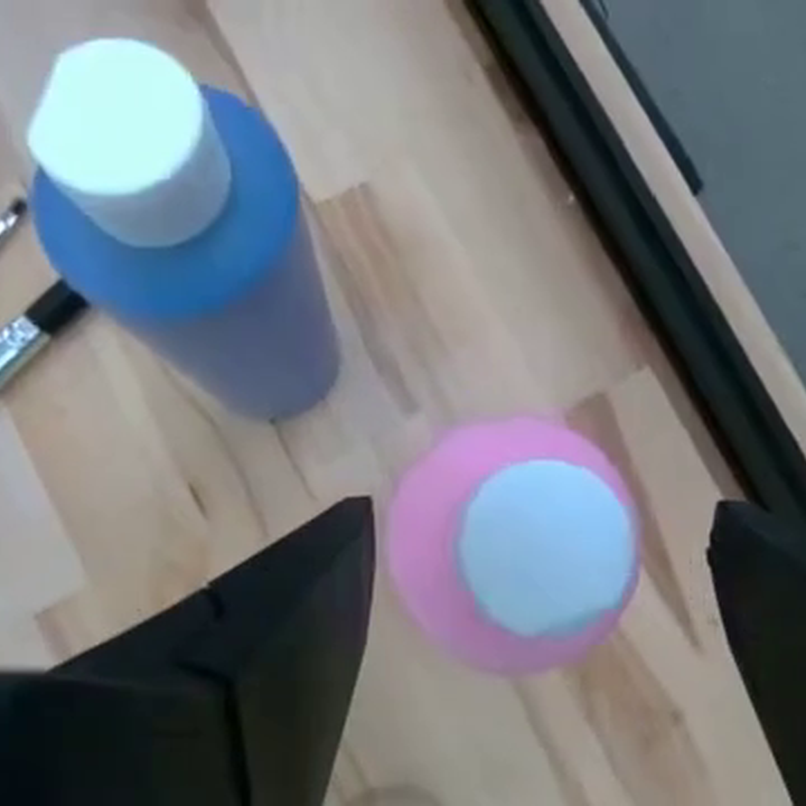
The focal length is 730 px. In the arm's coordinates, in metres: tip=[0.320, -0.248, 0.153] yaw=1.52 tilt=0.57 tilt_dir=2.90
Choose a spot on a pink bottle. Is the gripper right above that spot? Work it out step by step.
Pink bottle: at (509, 545)
Spot straight below the gripper: (542, 531)
Gap right in the picture ~ -0.006 m
Gap up in the picture ~ -0.001 m
Picture right, in the arm's axes = (cos(yaw), sin(yaw)) = (cos(1.52), sin(1.52)) = (0.051, 0.999)
Picture up, in the arm's axes = (-sin(yaw), cos(yaw)) = (-0.999, 0.051)
Move = gap right * picture right + gap up * picture up = -0.006 * (0.051, 0.999) + (-0.001) * (-0.999, 0.051) = (0.001, -0.006) m
Goal = tip + move = (0.320, -0.248) + (0.001, -0.006) = (0.321, -0.254) m
Length of the move = sqrt(0.001**2 + (-0.006)**2) = 0.006 m
Lined up (within 0.02 m)? 0.006 < 0.02, so yes
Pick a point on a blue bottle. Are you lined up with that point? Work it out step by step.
Blue bottle: at (195, 225)
Spot straight below the gripper: (542, 531)
Gap right in the picture ~ -0.059 m
Gap up in the picture ~ 0.054 m
Picture right, in the arm's axes = (cos(yaw), sin(yaw)) = (cos(1.52), sin(1.52)) = (0.051, 0.999)
Picture up, in the arm's axes = (-sin(yaw), cos(yaw)) = (-0.999, 0.051)
Move = gap right * picture right + gap up * picture up = -0.059 * (0.051, 0.999) + 0.054 * (-0.999, 0.051) = (-0.057, -0.056) m
Goal = tip + move = (0.320, -0.248) + (-0.057, -0.056) = (0.263, -0.304) m
Length of the move = sqrt((-0.057)**2 + (-0.056)**2) = 0.080 m
Lined up (within 0.02 m)? 0.080 >= 0.02, so no
